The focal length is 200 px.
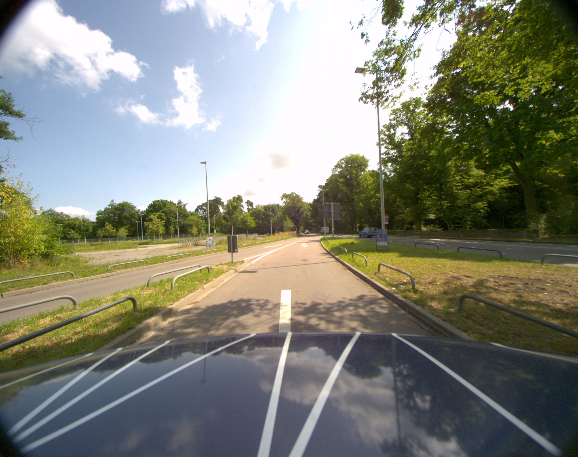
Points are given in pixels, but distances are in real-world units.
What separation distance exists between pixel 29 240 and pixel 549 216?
3361 centimetres

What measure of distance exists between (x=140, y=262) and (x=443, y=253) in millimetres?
17094

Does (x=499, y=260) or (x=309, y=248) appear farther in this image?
(x=309, y=248)

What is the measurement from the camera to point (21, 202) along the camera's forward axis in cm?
1032

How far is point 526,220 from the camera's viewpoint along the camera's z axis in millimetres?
17709

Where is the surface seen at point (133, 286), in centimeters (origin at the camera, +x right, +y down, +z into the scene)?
(-532, 188, 690)

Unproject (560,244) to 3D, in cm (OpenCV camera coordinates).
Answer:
(1715, 86, 1286)

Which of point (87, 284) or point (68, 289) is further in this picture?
point (87, 284)

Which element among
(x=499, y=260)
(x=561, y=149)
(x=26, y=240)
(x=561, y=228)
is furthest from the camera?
(x=561, y=228)

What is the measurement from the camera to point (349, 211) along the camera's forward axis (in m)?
54.3

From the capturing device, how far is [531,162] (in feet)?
50.0

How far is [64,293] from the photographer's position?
21.9 feet

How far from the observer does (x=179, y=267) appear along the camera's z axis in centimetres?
1072

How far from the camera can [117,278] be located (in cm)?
875

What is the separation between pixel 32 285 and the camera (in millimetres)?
7465

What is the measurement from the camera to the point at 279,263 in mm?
10210

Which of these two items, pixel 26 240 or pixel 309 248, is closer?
pixel 26 240

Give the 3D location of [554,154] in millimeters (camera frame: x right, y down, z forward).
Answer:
(18704, -5345, 14349)

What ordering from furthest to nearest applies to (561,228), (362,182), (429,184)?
1. (362,182)
2. (429,184)
3. (561,228)

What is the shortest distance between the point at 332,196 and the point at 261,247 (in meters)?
40.4

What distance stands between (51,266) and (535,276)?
69.0 feet

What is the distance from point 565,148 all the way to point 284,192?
69161mm

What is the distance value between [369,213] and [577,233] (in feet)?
106
